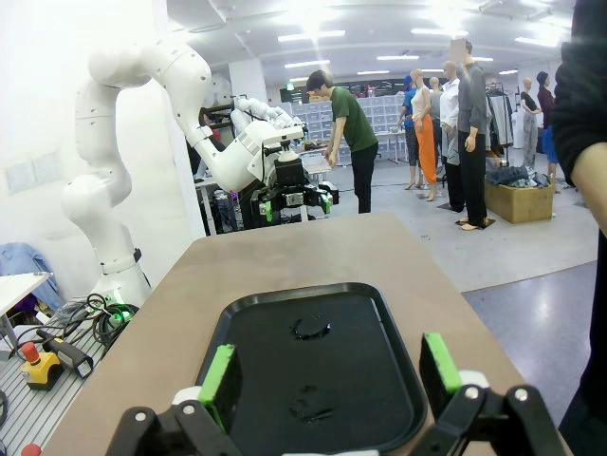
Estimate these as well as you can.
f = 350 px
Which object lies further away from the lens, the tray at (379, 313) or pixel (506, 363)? Looks like the tray at (379, 313).
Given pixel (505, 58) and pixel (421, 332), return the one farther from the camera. That's pixel (505, 58).
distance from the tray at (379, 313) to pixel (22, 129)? That's roughly 2446 mm.
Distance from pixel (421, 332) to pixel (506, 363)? Just about 124 mm.
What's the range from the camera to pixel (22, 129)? I'd estimate 1696 mm.
